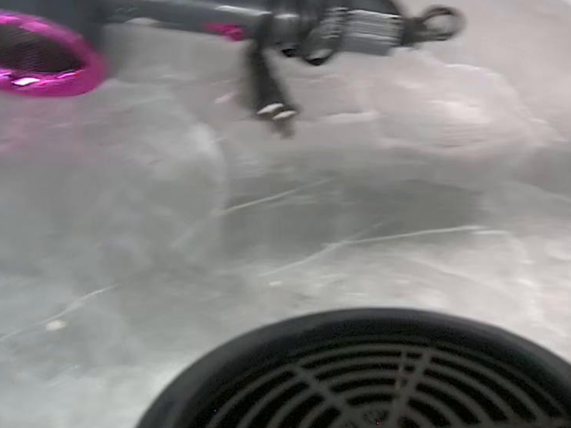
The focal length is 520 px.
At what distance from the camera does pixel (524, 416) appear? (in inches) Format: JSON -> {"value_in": 3.0}
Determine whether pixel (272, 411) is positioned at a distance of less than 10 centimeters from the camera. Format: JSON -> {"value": true}
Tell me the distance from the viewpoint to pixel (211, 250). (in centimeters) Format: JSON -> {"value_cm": 29.8}
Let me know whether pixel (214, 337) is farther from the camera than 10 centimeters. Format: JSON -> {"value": true}
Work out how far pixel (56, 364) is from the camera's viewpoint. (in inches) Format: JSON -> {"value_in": 11.2}
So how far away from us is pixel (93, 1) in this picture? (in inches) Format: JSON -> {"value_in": 10.6}
